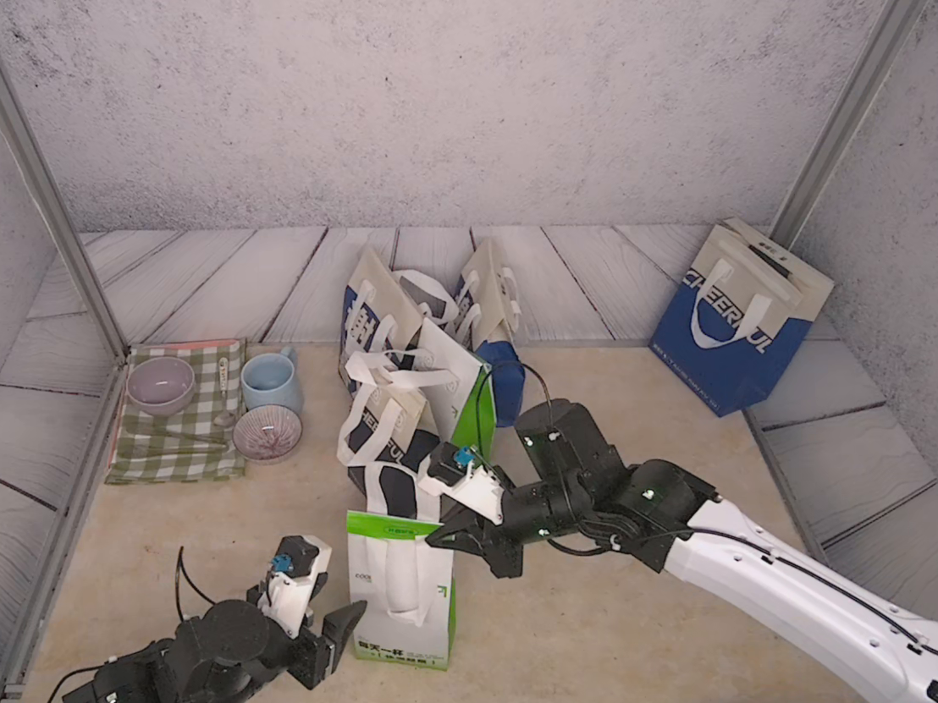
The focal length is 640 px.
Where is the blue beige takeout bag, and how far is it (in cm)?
(745, 301), 99.6 cm
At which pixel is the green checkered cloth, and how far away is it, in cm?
(198, 441), 109.0 cm
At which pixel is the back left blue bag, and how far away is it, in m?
(377, 313), 1.023 m
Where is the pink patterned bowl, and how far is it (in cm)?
(270, 432), 108.5 cm
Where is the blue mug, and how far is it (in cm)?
(268, 378), 112.4 cm
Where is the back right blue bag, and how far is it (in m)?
(490, 287), 0.981 m
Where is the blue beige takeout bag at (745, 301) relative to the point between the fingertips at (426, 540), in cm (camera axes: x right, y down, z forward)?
51.5, -30.5, 29.5
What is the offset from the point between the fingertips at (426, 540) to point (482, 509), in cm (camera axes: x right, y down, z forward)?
5.0, -4.9, -8.0
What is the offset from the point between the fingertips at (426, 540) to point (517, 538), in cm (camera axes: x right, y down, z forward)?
8.5, -2.0, -7.5
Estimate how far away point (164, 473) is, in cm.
103.1
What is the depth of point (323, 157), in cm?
98.9
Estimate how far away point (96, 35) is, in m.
0.852
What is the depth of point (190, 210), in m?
1.054
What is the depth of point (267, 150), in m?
0.975
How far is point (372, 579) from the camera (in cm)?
70.9
